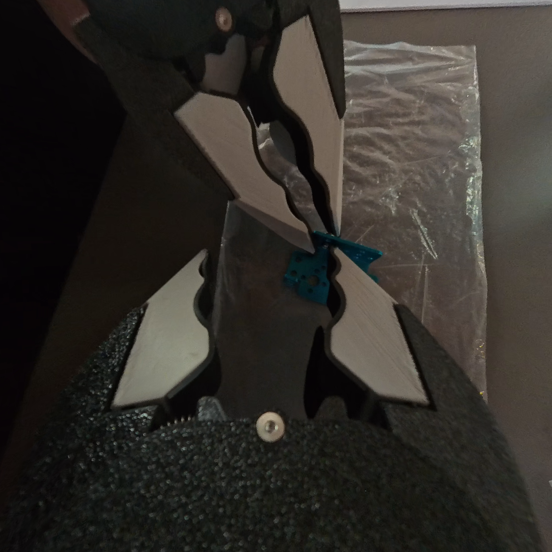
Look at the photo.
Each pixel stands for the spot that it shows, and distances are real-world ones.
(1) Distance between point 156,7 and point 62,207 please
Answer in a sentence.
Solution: The distance is about 13.2 cm.
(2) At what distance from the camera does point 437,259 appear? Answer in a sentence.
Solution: Its depth is about 16.2 cm.
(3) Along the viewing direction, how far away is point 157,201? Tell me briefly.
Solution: About 17.3 cm.
